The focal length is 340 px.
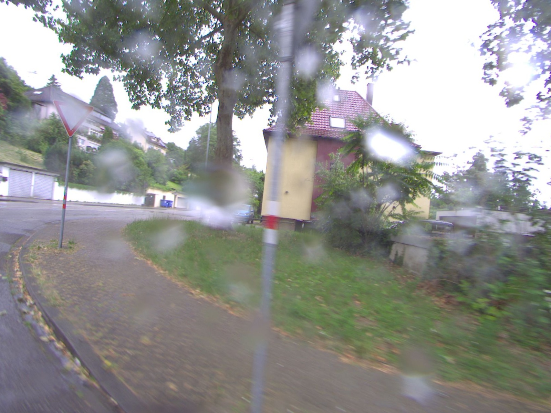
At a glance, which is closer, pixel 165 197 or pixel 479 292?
pixel 479 292

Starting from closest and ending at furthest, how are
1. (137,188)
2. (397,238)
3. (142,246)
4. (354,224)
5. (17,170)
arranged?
(142,246), (397,238), (354,224), (17,170), (137,188)

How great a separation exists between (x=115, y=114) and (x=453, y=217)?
72.3ft

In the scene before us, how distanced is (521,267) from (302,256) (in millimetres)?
4920

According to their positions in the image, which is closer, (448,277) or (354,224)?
(448,277)

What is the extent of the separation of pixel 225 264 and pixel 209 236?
3.11m

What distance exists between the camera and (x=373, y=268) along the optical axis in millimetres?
8551

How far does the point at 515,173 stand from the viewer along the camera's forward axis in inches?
196

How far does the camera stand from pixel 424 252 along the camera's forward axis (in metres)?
8.16

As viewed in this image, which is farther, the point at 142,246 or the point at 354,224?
the point at 354,224

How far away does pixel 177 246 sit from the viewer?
29.1 ft

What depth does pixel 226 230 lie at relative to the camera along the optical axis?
11.5 meters

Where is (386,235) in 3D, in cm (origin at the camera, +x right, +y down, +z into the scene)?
(354, 90, 1086)

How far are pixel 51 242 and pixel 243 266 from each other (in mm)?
5023

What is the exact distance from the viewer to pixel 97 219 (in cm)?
1518

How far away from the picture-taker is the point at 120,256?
754cm

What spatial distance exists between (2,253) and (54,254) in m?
0.93

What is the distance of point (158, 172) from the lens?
206 feet

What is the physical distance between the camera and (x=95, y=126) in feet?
25.5

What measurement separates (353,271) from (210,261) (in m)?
3.19

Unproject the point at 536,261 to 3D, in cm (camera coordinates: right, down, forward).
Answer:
(405, 83, 531)

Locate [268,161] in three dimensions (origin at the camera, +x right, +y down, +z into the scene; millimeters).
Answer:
(-564, -3255, 25492)

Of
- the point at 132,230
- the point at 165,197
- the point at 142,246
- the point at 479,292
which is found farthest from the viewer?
the point at 165,197
